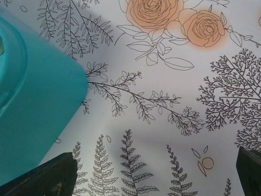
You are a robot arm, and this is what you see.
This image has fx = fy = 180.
Find the left/right offset of the tray @ x=19, y=106 relative to the tips of the gripper. Roughly is fine.
=> 0.06 m to the left
What's the camera depth reading for the tray @ x=19, y=106? Roughly is fine.
=> 0.08 m
Up or down relative to the camera picture to get the arm pointing at the tray @ x=19, y=106?
=> up
